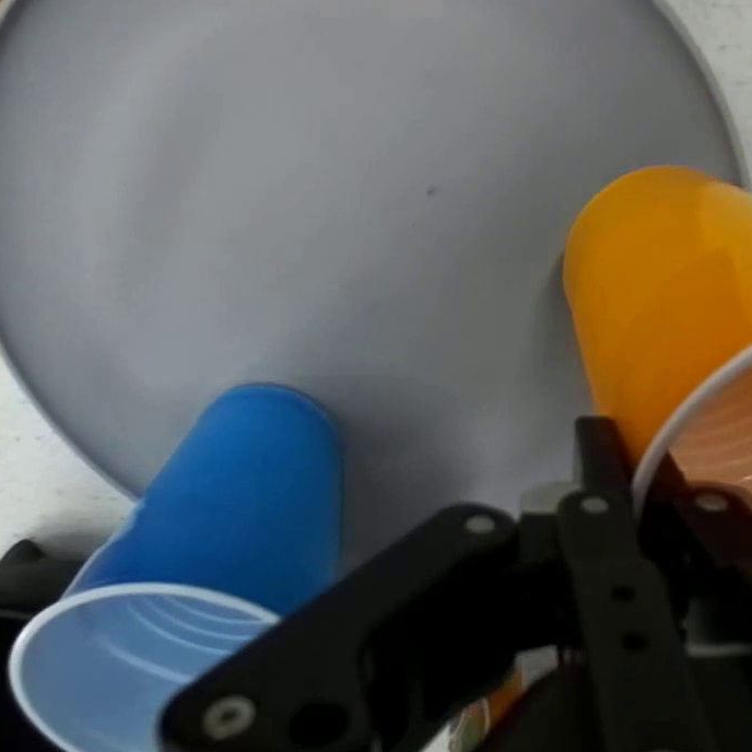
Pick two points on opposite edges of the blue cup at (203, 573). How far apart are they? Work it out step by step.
Actual size ≈ 13.3 cm
Endpoints: (59, 747), (330, 422)
Size in the image = √((330 - 59)² + (747 - 422)²) = 423 px
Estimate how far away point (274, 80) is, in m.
0.250
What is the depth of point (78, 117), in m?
0.259
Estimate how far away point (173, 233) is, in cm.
27.8
